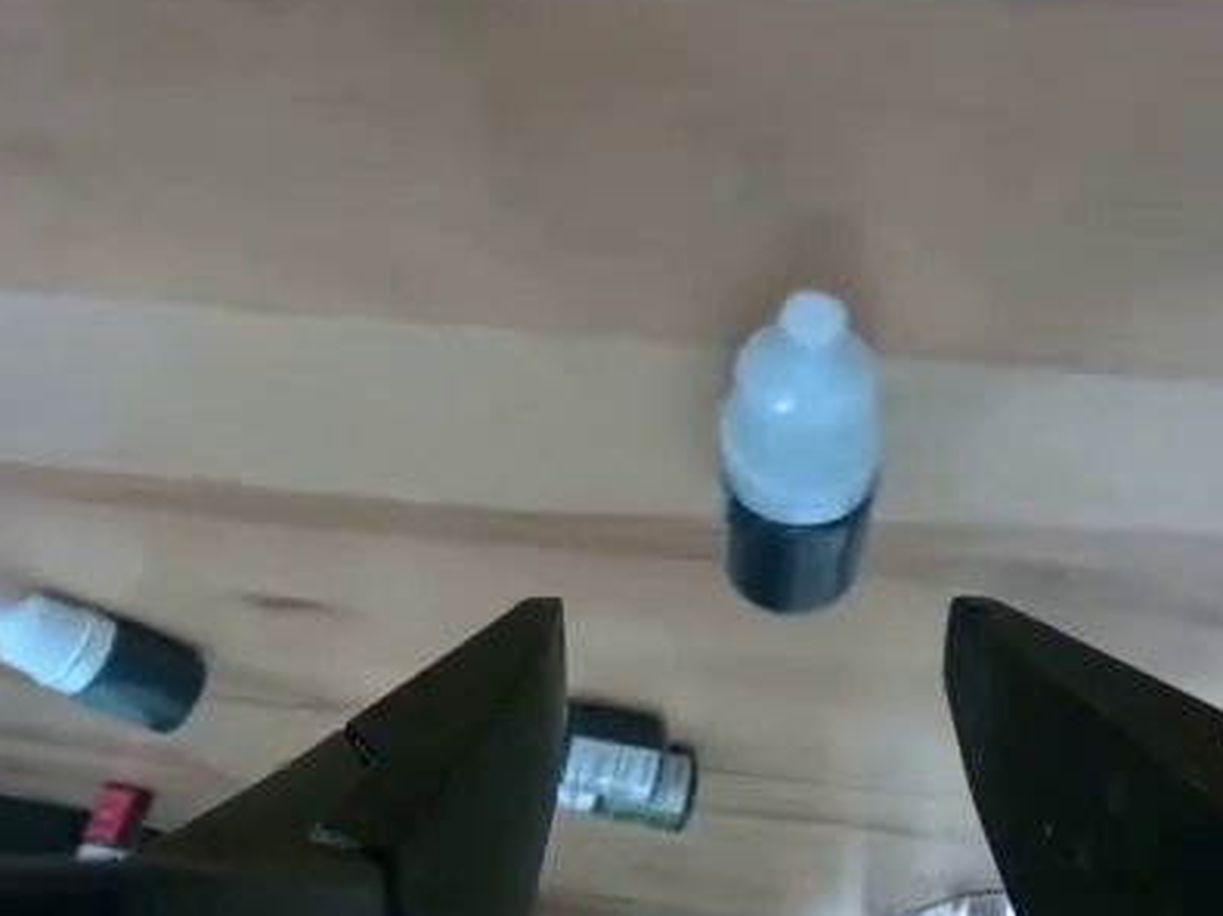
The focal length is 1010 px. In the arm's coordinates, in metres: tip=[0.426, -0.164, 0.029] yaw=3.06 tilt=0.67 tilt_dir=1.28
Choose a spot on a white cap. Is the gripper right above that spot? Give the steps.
White cap: at (797, 505)
Spot straight below the gripper: (793, 542)
Offset right in the picture ≈ 0.000 m
Offset up in the picture ≈ 0.008 m
Picture right, in the arm's axes = (cos(yaw), sin(yaw)) = (cos(3.06), sin(3.06)) = (-0.997, 0.082)
Picture up, in the arm's axes = (-sin(yaw), cos(yaw)) = (-0.082, -0.997)
Move = offset right · picture right + offset up · picture up = 0.000 · (-0.997, 0.082) + 0.008 · (-0.082, -0.997) = (-0.001, -0.008) m
Target = tip + move = (0.426, -0.164) + (-0.001, -0.008) = (0.425, -0.172) m
Length of the move = √((-0.001)² + (-0.008)²) = 0.008 m
Lined up (within 0.02 m)? 0.008 < 0.02, so yes
